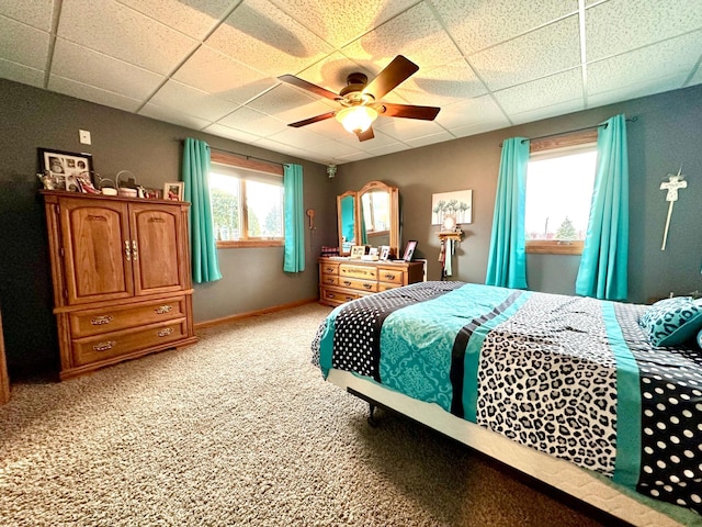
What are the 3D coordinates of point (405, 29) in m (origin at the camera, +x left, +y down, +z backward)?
(-0.34, -1.46, -1.66)

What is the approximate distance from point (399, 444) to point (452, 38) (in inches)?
101

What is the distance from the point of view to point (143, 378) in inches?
89.3

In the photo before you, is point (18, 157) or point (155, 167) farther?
point (155, 167)

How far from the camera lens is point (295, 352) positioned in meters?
2.80

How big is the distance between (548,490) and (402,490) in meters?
0.62

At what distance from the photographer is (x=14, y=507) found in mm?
1182

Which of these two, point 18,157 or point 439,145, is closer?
point 18,157

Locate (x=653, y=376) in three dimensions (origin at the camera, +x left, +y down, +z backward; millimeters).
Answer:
(-1078, 401, -948)

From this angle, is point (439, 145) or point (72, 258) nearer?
point (72, 258)

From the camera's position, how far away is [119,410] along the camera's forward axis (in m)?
1.86

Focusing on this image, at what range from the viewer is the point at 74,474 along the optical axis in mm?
1352

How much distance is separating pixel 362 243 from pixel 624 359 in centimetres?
363

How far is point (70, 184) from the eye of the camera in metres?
2.37

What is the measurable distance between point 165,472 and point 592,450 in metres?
1.92

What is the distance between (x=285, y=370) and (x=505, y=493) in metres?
1.78

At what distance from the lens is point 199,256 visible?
3328 millimetres

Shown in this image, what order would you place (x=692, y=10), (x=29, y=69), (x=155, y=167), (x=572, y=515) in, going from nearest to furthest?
(x=572, y=515) < (x=692, y=10) < (x=29, y=69) < (x=155, y=167)

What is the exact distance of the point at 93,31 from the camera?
1672mm

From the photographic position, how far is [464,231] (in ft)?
11.9

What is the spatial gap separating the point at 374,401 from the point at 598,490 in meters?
1.02

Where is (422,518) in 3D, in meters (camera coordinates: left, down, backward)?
(-0.31, 1.10, -1.15)

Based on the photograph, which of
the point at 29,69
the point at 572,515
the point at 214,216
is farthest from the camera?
the point at 214,216
